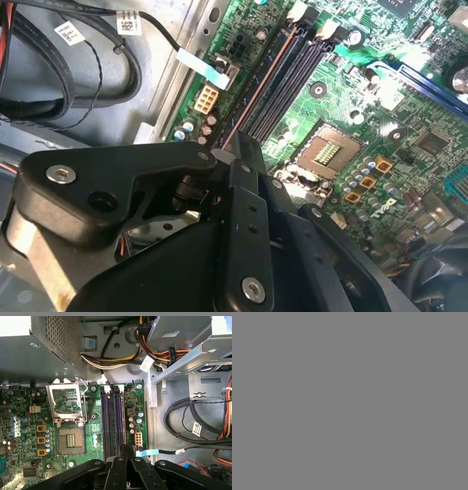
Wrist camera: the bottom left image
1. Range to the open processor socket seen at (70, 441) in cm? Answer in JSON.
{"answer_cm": 22.3}
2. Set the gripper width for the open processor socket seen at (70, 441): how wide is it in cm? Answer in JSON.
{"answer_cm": 3.9}
